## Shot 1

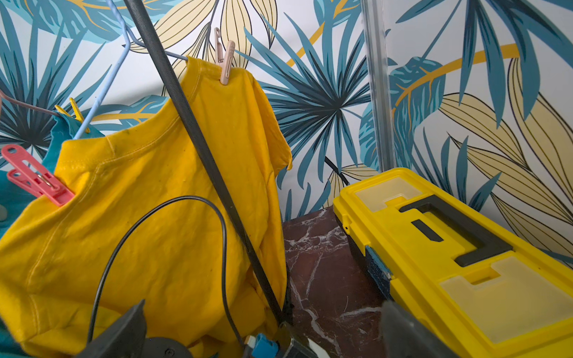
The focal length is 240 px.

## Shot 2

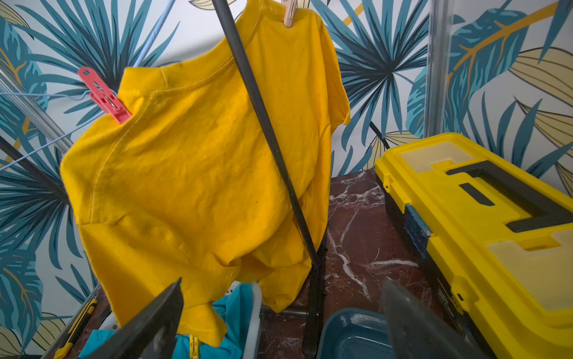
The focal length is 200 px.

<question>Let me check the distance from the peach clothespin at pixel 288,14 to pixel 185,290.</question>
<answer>36.9 centimetres.</answer>
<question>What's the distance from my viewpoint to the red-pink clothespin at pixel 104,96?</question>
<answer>18.1 centimetres.</answer>
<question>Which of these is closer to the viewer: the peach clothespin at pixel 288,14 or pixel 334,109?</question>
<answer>The peach clothespin at pixel 288,14.</answer>
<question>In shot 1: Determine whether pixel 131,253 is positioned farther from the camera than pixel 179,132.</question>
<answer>Nope.</answer>
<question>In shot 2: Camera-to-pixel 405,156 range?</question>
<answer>40.2 centimetres.</answer>
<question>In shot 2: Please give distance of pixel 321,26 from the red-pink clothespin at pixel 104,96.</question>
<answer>34.3 centimetres.</answer>
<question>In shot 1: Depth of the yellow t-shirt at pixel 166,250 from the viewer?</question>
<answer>24.5 centimetres.</answer>
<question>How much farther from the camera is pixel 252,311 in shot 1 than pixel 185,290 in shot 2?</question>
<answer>20.5 centimetres.</answer>
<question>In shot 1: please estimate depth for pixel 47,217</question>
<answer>15.4 centimetres.</answer>
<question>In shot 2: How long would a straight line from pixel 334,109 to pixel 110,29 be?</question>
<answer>64.6 centimetres.</answer>
